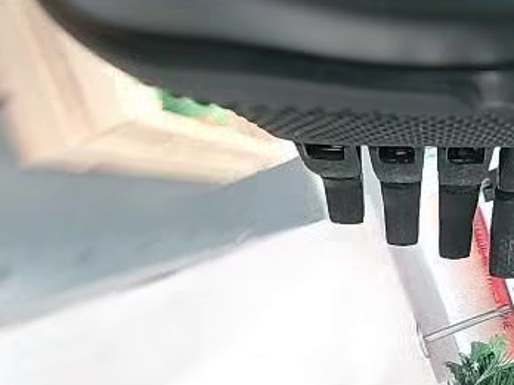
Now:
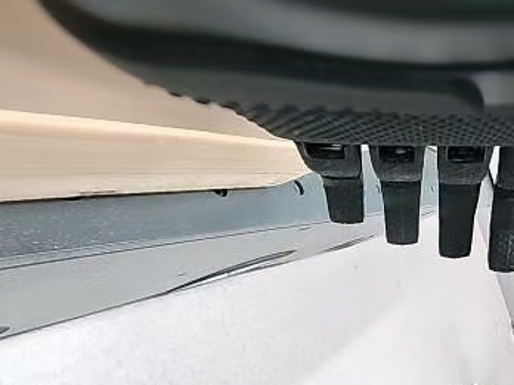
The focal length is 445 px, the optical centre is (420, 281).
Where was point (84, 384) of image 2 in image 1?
out of view
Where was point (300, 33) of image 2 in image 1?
on the gripper
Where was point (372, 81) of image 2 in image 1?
on the gripper
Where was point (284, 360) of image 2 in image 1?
out of view
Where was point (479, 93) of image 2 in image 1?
on the gripper
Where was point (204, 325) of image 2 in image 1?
out of view
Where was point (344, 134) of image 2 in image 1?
on the gripper
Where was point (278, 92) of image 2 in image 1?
on the gripper
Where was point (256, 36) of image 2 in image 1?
on the gripper
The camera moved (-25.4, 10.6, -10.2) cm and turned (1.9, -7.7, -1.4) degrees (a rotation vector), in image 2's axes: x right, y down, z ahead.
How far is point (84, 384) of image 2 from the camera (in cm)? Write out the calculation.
Match in image 1: out of view, so can't triangulate
Estimated depth ≈ 55.2 cm
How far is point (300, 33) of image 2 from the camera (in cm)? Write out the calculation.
Match in image 1: it moves with the camera, so can't triangulate
Estimated depth ≈ 5.3 cm
